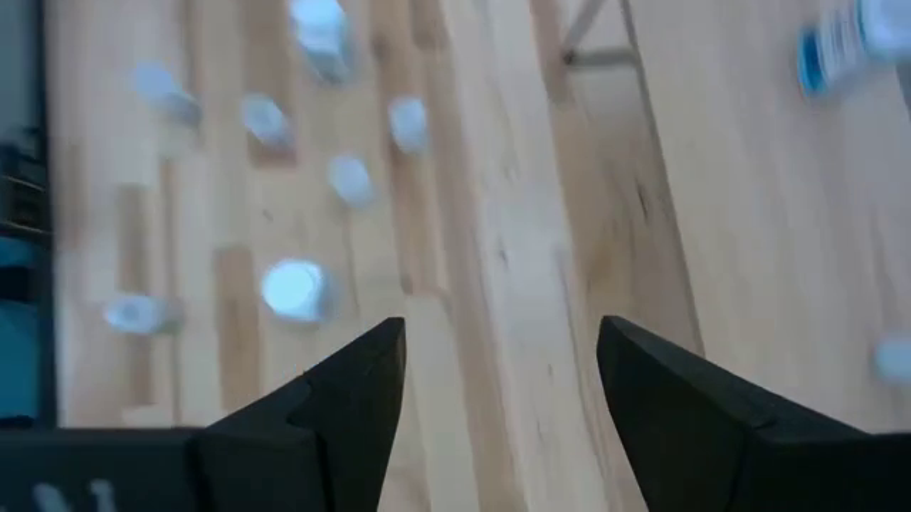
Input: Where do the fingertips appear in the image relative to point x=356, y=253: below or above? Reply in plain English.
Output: The fingertips appear below point x=356, y=253 in the image.
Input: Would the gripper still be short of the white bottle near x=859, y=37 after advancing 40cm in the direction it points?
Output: No.
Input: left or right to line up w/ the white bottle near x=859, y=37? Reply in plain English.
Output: I'm going with right.
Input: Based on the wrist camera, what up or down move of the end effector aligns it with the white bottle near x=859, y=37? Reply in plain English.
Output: Jog 8.5cm up.
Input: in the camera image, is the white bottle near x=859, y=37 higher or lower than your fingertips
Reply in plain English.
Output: In the camera image, the white bottle near x=859, y=37 appears higher than the fingertips.
